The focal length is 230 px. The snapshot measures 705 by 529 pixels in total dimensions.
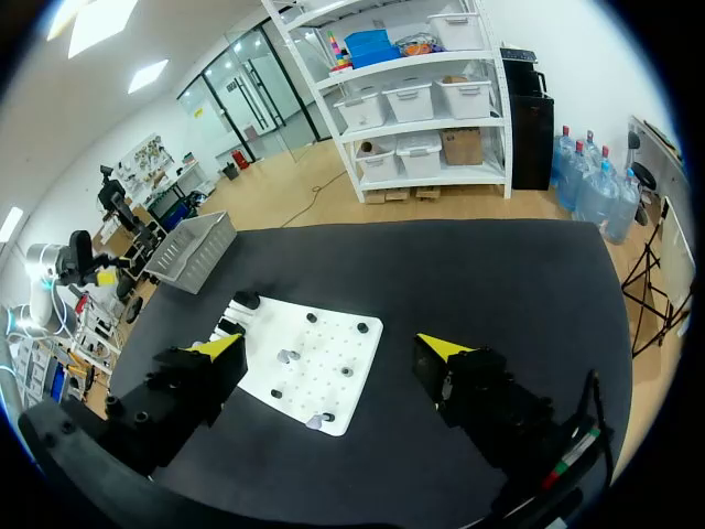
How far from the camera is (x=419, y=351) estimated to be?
0.094m

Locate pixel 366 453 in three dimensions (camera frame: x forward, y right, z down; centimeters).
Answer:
(18.3, 3.0, 21.2)

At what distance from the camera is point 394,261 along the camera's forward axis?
1.151ft

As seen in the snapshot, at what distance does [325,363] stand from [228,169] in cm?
457.2

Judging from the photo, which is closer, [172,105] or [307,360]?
[307,360]

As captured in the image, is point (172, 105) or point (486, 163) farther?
point (172, 105)

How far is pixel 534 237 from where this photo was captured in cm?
26.8

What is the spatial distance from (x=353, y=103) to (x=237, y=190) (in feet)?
8.984

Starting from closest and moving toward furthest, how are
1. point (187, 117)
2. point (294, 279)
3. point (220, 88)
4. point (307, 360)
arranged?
point (307, 360) < point (294, 279) < point (220, 88) < point (187, 117)

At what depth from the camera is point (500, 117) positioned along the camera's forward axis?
94.0cm

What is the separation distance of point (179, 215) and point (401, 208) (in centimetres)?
360.5

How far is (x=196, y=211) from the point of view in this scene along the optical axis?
346.7 centimetres

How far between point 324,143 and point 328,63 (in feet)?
6.382

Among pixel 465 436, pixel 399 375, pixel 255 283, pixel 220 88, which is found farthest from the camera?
pixel 220 88

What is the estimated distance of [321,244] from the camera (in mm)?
448

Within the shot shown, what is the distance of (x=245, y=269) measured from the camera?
1.605 feet

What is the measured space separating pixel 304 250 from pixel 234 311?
18.2cm

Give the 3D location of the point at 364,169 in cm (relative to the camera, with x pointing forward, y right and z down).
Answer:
(162.2, 18.8, -64.7)

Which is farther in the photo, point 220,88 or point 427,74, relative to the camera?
point 220,88

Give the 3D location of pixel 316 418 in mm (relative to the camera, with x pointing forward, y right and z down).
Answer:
(207, -23, 174)

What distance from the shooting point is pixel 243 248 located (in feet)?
1.817

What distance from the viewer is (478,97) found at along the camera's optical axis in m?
0.877

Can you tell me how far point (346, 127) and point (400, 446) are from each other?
183.4cm
